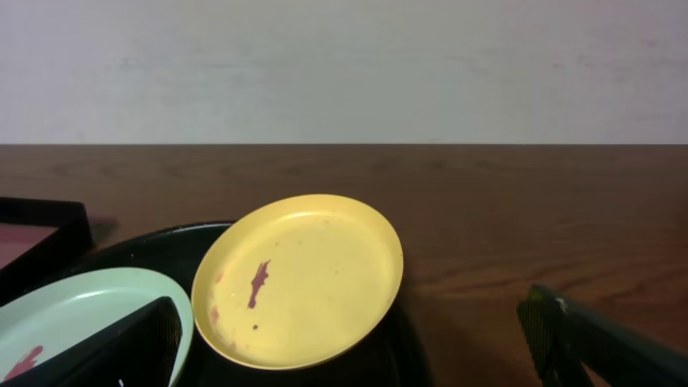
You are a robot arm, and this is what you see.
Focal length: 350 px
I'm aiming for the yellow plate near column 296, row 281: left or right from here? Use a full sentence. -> Horizontally, the yellow plate near column 296, row 281 is offset from the gripper to the left.
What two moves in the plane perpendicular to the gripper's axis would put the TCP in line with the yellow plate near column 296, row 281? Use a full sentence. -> The alignment correction needed for the yellow plate near column 296, row 281 in the gripper frame is 42 mm left and 135 mm down.
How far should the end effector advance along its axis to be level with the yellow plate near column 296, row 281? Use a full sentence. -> The forward offset of the yellow plate near column 296, row 281 from the gripper's fingertips along the gripper's axis is 183 mm.
